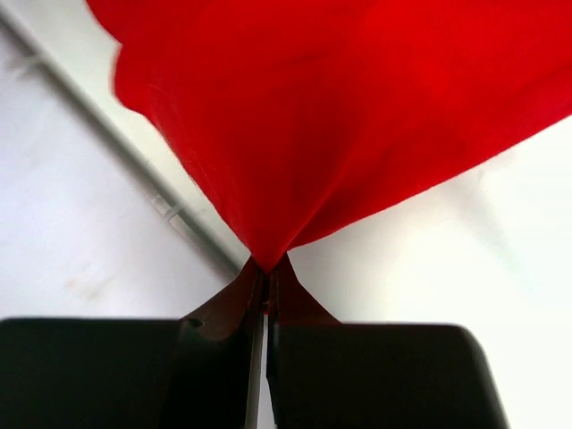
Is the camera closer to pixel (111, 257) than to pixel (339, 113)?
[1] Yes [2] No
[2]
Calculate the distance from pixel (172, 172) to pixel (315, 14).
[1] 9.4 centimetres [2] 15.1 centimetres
[1]
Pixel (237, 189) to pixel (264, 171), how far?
1.4 centimetres.
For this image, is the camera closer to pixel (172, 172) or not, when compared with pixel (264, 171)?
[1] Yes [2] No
[2]
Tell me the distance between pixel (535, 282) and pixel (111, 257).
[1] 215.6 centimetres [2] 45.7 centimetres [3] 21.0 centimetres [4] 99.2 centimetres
[3]
